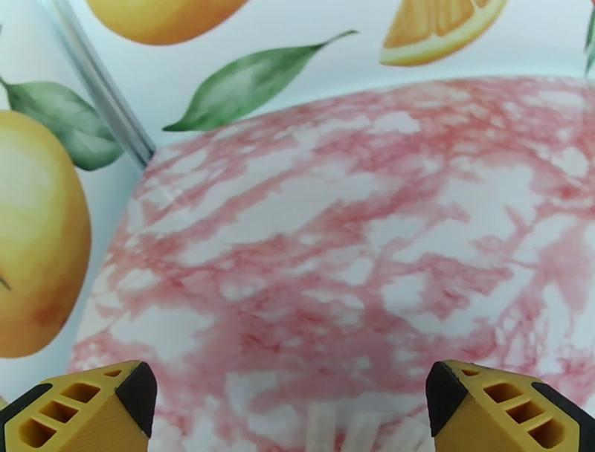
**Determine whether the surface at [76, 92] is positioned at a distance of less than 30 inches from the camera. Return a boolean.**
True

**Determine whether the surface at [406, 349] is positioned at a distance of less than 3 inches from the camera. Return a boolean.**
False

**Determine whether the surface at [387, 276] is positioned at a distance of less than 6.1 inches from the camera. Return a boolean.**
False

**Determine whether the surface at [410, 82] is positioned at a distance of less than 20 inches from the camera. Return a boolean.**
True

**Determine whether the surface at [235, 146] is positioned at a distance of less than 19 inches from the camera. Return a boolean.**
True

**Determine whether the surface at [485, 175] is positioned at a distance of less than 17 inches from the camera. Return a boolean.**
True

